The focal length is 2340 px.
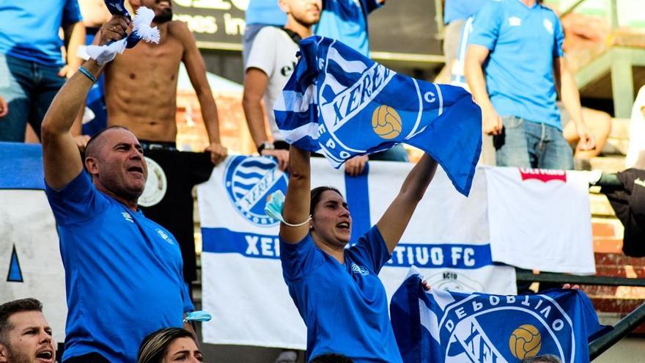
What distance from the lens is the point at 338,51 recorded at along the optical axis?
9.88 meters

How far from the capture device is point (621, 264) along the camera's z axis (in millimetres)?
15814

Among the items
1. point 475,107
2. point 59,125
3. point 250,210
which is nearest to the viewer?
point 59,125

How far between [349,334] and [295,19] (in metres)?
5.96

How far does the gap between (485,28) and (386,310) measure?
6.14 metres

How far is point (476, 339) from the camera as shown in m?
11.6

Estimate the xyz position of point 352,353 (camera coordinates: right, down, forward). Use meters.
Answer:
(0.11, 0.66, 8.96)

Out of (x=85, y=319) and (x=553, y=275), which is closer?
(x=85, y=319)

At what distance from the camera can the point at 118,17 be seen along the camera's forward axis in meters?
8.99

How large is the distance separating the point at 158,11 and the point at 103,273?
4963mm

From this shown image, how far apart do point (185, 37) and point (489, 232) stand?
7.13 ft

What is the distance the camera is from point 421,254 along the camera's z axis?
45.4 feet

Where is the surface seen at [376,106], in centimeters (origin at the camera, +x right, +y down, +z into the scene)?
(23, -32, 1006)

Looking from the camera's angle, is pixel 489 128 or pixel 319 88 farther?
pixel 489 128

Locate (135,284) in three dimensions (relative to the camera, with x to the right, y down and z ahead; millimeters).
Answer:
(-711, 394, 8926)

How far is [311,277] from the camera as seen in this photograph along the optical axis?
363 inches

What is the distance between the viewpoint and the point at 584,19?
77.8ft

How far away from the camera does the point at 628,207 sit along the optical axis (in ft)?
46.6

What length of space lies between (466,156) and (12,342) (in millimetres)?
2382

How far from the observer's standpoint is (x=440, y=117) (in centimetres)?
1024

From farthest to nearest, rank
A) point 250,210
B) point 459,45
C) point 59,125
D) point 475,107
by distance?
point 459,45, point 250,210, point 475,107, point 59,125

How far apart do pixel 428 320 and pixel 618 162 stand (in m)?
7.20

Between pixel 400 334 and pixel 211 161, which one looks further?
pixel 211 161
